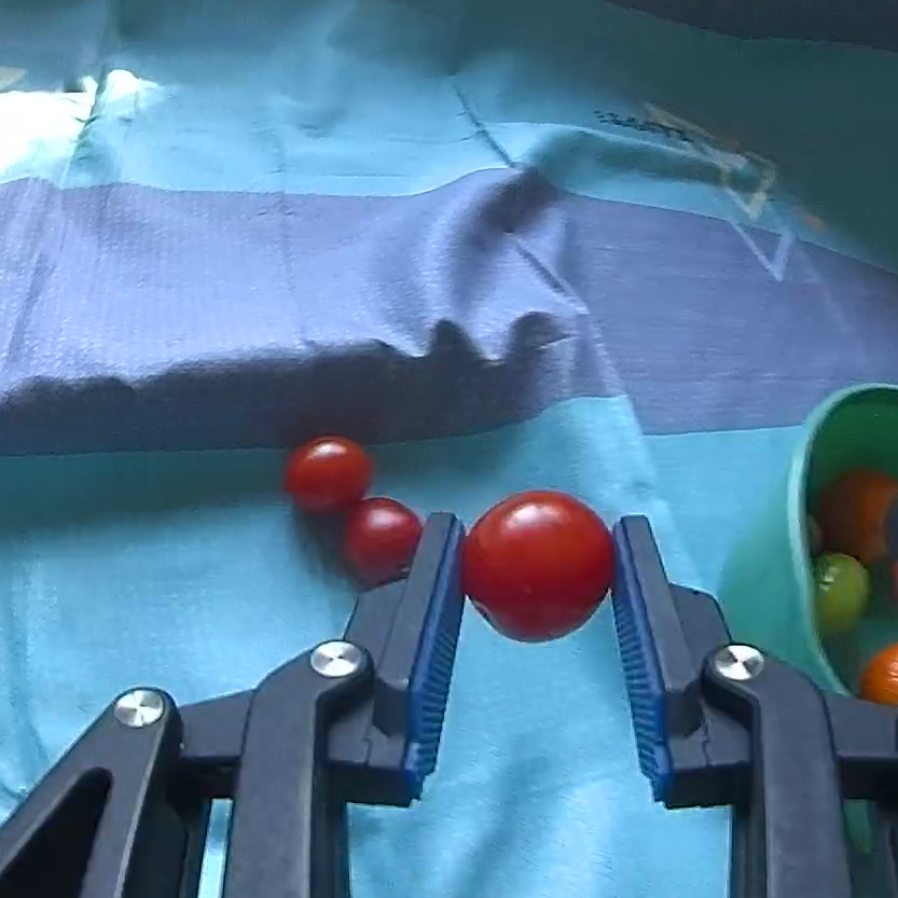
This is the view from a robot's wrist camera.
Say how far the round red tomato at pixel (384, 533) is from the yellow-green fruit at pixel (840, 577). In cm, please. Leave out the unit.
17.6
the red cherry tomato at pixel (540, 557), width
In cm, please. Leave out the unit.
2.7
